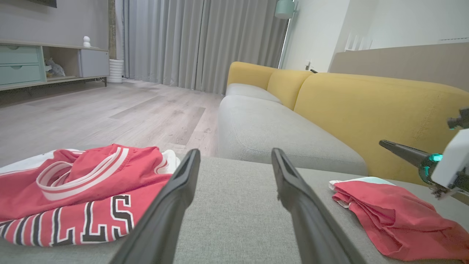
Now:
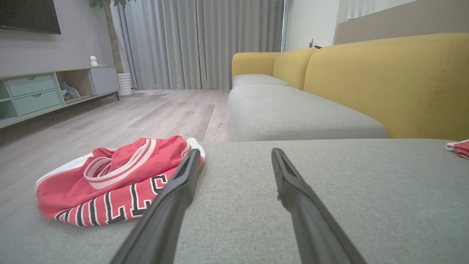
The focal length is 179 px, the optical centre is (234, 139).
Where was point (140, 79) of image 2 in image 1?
[133, 69]
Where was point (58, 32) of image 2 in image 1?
[54, 5]
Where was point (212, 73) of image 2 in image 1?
[208, 76]
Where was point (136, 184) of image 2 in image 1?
[94, 202]
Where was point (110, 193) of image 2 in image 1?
[61, 209]
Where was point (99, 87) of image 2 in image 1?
[87, 70]
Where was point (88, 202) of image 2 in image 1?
[33, 216]
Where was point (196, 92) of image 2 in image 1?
[189, 92]
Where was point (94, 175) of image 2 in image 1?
[49, 182]
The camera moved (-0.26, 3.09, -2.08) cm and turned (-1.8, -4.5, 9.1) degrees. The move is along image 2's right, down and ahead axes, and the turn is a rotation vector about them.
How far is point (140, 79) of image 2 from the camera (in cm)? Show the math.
Same point in image 1: (133, 69)
Lens distortion: small
With the camera's turn undone = (133, 69) rotated by (1.8, 4.5, -9.1) degrees = (140, 81)
Shift in y = 81 - 79 = 2 px, too small to triangulate
Estimated depth: about 361.3 cm
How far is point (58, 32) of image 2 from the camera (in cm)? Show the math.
Same point in image 1: (54, 5)
Lens distortion: too large to triangulate
Estimated depth: about 188.9 cm
